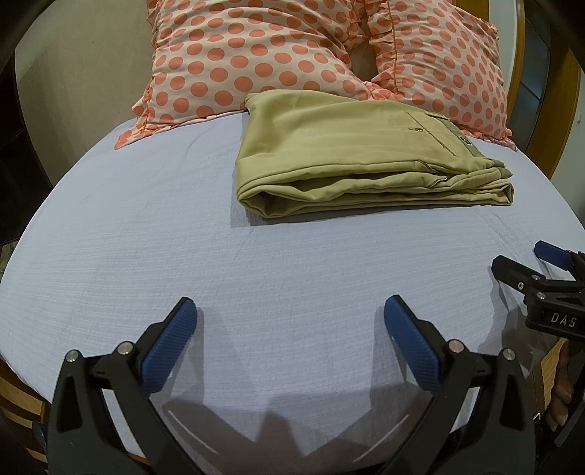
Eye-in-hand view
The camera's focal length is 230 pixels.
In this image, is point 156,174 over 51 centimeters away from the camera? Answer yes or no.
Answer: No
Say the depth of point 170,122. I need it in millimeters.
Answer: I'd say 297 millimeters.
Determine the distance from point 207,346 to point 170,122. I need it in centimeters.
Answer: Looks like 36 centimeters.
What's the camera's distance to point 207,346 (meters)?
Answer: Estimated at 0.10 meters.
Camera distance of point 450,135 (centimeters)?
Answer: About 25 centimeters from the camera.
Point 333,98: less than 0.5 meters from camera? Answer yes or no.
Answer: Yes
